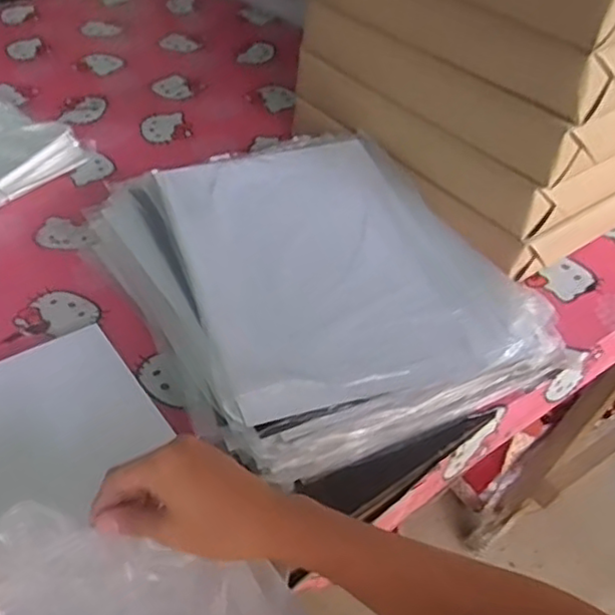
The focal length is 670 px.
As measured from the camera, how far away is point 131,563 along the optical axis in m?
0.41

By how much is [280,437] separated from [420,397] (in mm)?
123

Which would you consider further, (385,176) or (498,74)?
(385,176)

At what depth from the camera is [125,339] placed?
0.68m

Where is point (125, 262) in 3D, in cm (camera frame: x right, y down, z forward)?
(-19.6, -4.8, 71.4)

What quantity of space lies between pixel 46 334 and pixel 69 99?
53.2 cm

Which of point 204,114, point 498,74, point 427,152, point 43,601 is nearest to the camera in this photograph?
point 43,601

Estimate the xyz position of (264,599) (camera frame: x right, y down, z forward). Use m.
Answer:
(-0.030, 0.209, 0.458)

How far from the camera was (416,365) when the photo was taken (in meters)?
0.59

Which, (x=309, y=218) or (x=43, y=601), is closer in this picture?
(x=43, y=601)

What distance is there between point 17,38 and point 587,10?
100.1 cm

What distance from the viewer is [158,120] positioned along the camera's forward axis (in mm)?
1019

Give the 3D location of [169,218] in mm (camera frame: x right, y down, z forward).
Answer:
(-149, -94, 721)

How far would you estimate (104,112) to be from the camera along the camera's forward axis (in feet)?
3.39

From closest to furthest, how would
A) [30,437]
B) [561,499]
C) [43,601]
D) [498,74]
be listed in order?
[43,601] < [30,437] < [498,74] < [561,499]

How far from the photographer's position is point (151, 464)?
1.304 feet

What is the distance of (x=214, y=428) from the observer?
0.57m

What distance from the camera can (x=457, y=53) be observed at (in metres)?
0.73

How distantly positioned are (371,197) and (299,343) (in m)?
0.25

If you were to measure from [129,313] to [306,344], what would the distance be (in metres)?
0.21

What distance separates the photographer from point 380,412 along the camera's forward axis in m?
0.56

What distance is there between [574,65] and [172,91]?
647mm
